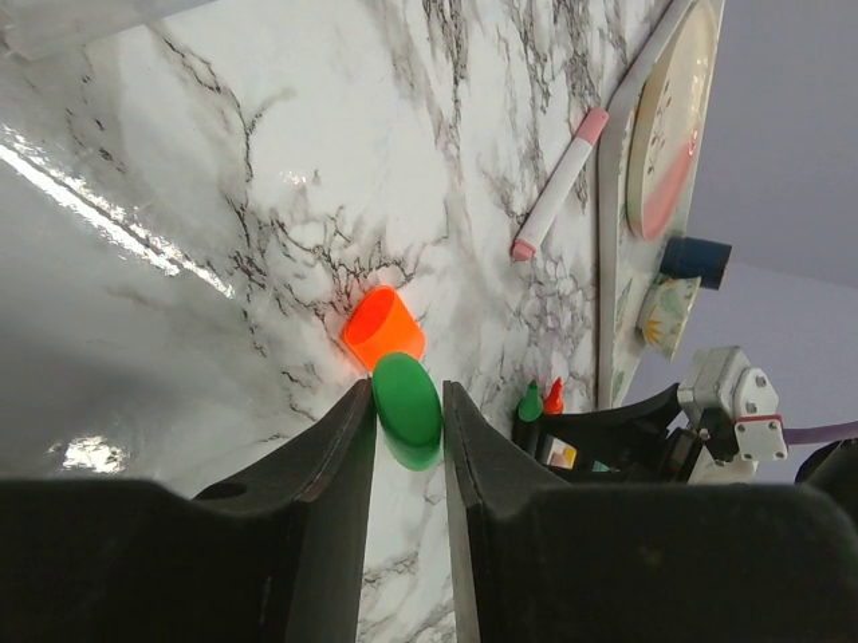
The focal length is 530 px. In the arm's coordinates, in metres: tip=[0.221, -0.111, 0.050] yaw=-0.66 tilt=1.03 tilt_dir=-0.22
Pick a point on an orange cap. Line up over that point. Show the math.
Orange cap: pixel (380, 328)
Where the gripper would land: (301, 350)
Offset right in the picture ≈ 0.026 m
Offset up in the picture ≈ -0.001 m
Picture right, in the arm's axes = (cos(yaw), sin(yaw)) = (cos(-0.66), sin(-0.66)) = (0.790, -0.613)
Picture up, in the arm's axes = (-sin(yaw), cos(yaw)) = (0.613, 0.790)
Move = offset right × picture right + offset up × picture up = 0.026 × (0.790, -0.613) + (-0.001) × (0.613, 0.790) = (0.020, -0.017) m
Target = tip + move = (0.221, -0.111) + (0.020, -0.017) = (0.241, -0.128) m
Length of the move = √(0.020² + (-0.017)²) = 0.026 m
Already lined up (within 0.02 m)? 0.026 ≥ 0.02, so no
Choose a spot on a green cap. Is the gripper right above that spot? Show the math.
Green cap: pixel (404, 389)
Where the gripper would land: (301, 350)
Offset right in the picture ≈ -0.008 m, ignoring height (the point only appears right of the landing spot because of the viewpoint)
Offset up in the picture ≈ 0.007 m, ignoring height (the point only appears below the landing spot because of the viewpoint)
Picture right, in the arm's axes = (cos(yaw), sin(yaw)) = (cos(-0.66), sin(-0.66)) = (0.790, -0.613)
Picture up, in the arm's axes = (-sin(yaw), cos(yaw)) = (0.613, 0.790)
Move = offset right × picture right + offset up × picture up = -0.008 × (0.790, -0.613) + 0.007 × (0.613, 0.790) = (-0.002, 0.010) m
Target = tip + move = (0.221, -0.111) + (-0.002, 0.010) = (0.219, -0.101) m
Length of the move = √((-0.002)² + 0.010²) = 0.010 m
Lined up (within 0.02 m)? 0.010 < 0.02, so yes
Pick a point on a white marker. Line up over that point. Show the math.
White marker: pixel (573, 160)
Where the gripper would land: (301, 350)
Offset right in the picture ≈ 0.215 m
Offset up in the picture ≈ 0.026 m
Picture right, in the arm's axes = (cos(yaw), sin(yaw)) = (cos(-0.66), sin(-0.66)) = (0.790, -0.613)
Picture up, in the arm's axes = (-sin(yaw), cos(yaw)) = (0.613, 0.790)
Move = offset right × picture right + offset up × picture up = 0.215 × (0.790, -0.613) + 0.026 × (0.613, 0.790) = (0.186, -0.111) m
Target = tip + move = (0.221, -0.111) + (0.186, -0.111) = (0.407, -0.222) m
Length of the move = √(0.186² + (-0.111)²) = 0.217 m
Already lined up (within 0.02 m)? 0.217 ≥ 0.02, so no
